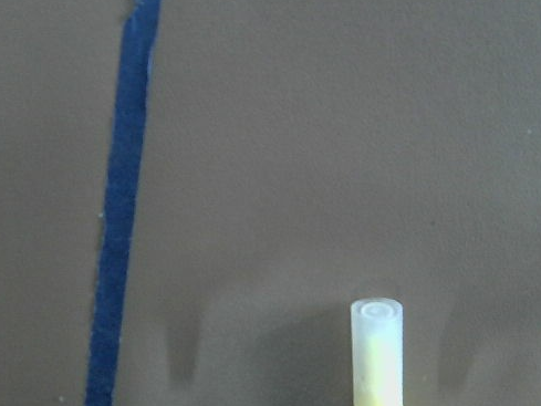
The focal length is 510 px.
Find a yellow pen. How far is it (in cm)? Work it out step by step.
Pixel: (377, 318)
Edges: (353, 380), (402, 379)
Span in pixels = √((402 − 353)² + (380 − 379)²) = 49 px
Actual span ≈ 1.6 cm
Distance = focal length × actual span / span in pixels = 510 × 1.6 / 49 = 16.7 cm
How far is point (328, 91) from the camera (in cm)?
14.9
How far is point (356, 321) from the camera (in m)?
0.162
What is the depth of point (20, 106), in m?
0.154
